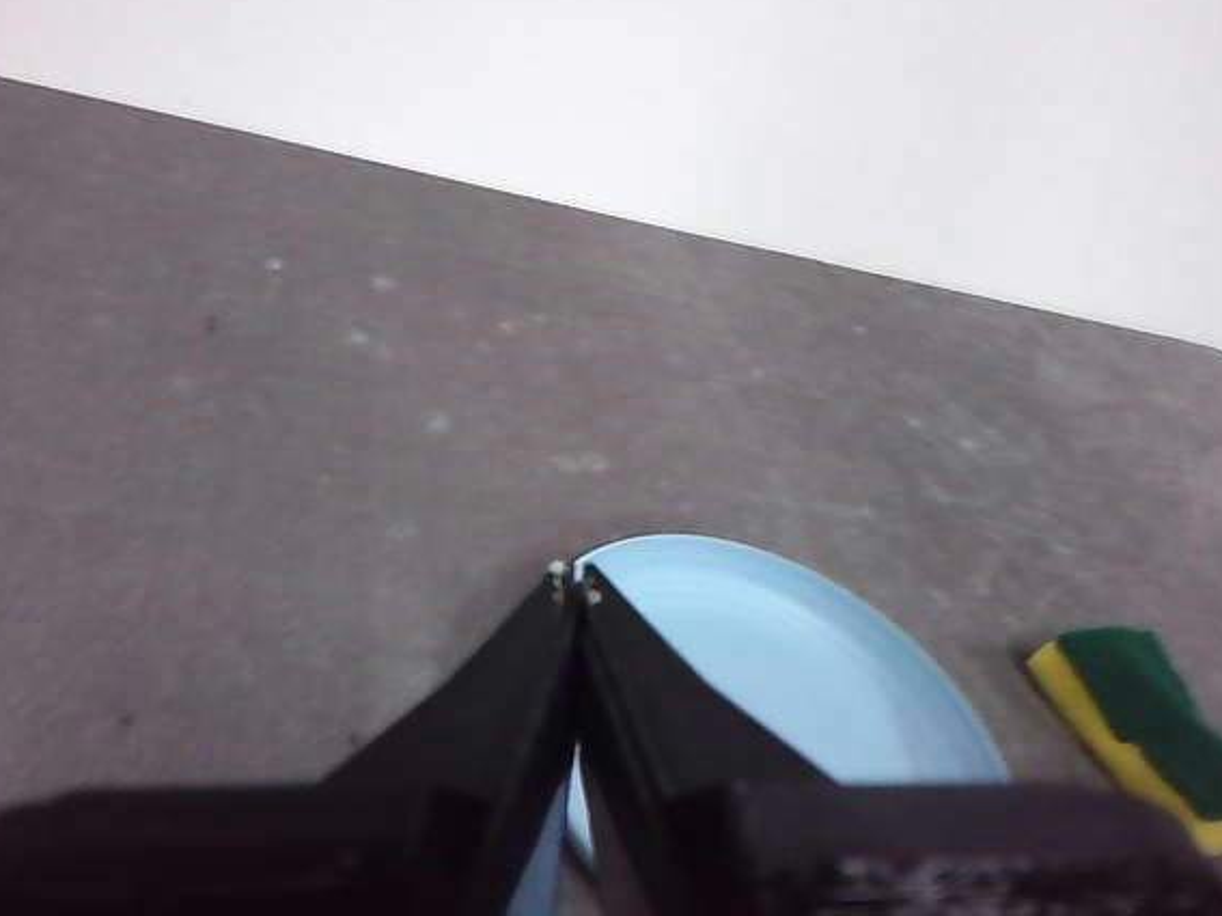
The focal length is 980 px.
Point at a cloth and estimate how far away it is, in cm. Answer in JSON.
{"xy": [1145, 725], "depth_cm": 44.8}
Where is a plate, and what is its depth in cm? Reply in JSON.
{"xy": [796, 671], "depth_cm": 43.4}
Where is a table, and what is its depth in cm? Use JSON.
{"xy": [255, 378], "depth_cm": 48.5}
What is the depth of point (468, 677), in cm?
9.8
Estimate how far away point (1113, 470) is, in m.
0.730
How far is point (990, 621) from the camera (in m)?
0.524
